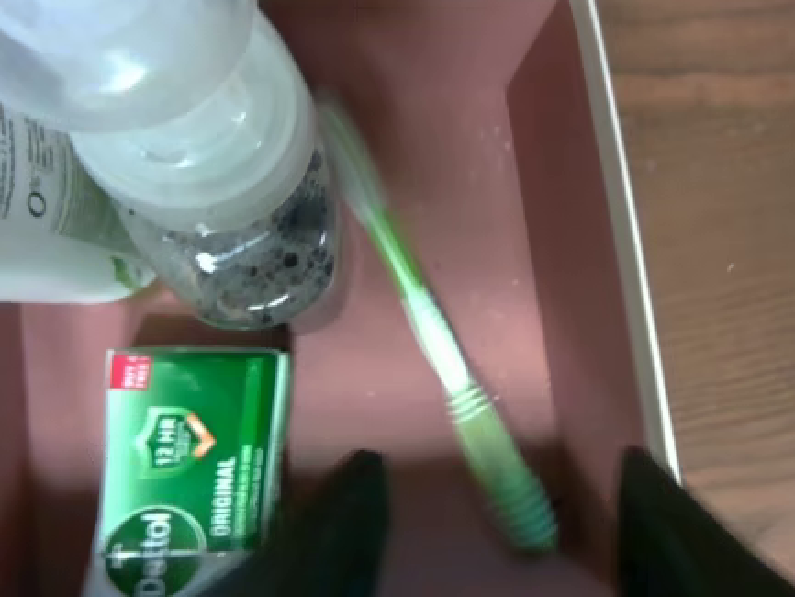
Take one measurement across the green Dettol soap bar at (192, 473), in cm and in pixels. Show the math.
Physical size: about 5.0 cm
Opposite edges: (106, 465), (278, 482)
Size in pixels = sqrt((278 - 106)^2 + (482 - 465)^2) = 173 px
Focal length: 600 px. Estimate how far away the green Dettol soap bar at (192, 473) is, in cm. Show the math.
Distance = focal length * physical size / size in pixels = 600 * 5.0 / 173 = 17.3 cm
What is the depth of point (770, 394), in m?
0.263
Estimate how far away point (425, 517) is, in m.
0.223
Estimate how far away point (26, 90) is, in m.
0.069
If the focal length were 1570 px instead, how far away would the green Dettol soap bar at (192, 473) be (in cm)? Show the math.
Distance = focal length * physical size / size in pixels = 1570 * 5.0 / 173 = 45.4 cm
